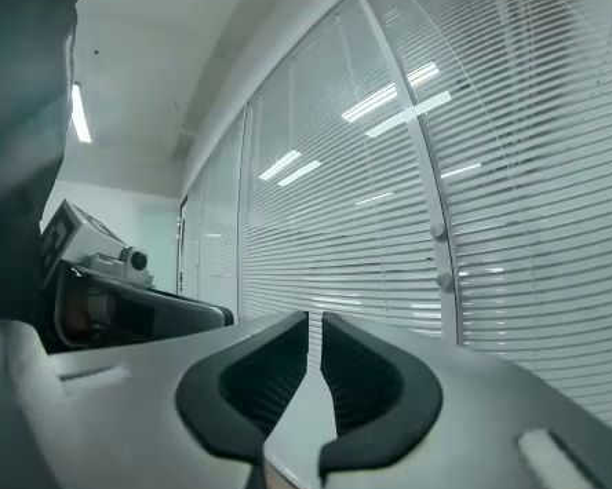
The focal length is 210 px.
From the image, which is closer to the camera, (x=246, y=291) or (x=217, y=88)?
(x=246, y=291)

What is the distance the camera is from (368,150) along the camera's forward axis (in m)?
0.549

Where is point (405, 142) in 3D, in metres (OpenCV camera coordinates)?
(0.254, -0.256, 0.454)

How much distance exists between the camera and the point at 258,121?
1152 millimetres

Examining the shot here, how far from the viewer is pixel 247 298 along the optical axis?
3.643 ft

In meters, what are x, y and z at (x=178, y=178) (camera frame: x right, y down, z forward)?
(-2.379, -1.163, 3.414)

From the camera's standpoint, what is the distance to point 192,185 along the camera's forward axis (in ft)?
9.096

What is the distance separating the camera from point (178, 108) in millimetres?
2297

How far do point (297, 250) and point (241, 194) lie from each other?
25.76 inches

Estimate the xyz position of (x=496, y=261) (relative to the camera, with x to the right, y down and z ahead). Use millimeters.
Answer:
(349, 41, 299)

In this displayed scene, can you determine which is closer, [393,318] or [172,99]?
[393,318]

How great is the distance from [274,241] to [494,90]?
35.21 inches

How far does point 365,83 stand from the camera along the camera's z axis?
0.545 metres

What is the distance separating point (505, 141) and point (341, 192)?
455 millimetres

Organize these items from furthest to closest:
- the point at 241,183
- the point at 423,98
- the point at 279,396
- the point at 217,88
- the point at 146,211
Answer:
1. the point at 146,211
2. the point at 217,88
3. the point at 241,183
4. the point at 423,98
5. the point at 279,396

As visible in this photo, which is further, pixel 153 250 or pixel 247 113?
pixel 153 250

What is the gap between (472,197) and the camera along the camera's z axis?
33.4cm

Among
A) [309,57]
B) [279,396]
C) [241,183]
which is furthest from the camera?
[241,183]

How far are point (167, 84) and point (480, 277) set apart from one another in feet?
10.859

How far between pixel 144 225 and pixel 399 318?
3961 mm

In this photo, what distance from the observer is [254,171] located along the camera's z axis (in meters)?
1.119

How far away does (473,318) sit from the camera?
0.327 metres

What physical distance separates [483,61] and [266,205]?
0.963 meters
